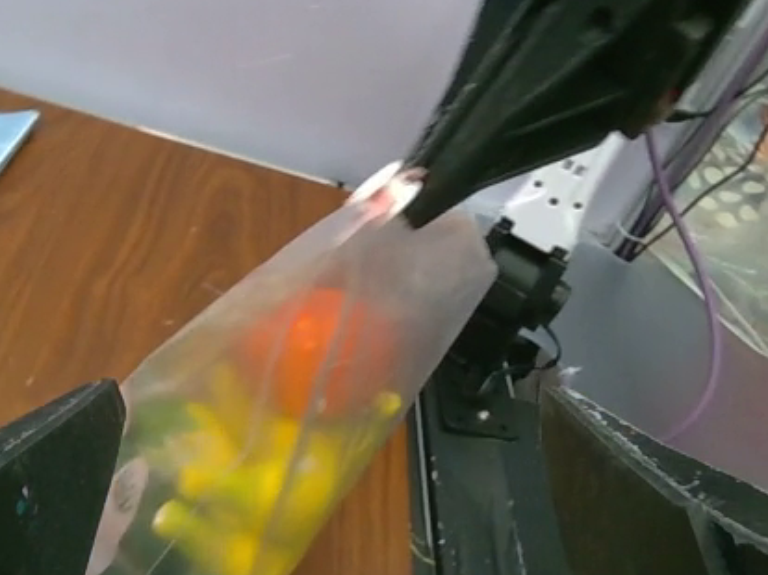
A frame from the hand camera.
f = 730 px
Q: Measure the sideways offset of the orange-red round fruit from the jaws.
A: I'd say 5 millimetres to the left.
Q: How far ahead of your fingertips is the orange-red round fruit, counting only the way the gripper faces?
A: The orange-red round fruit: 60 millimetres.
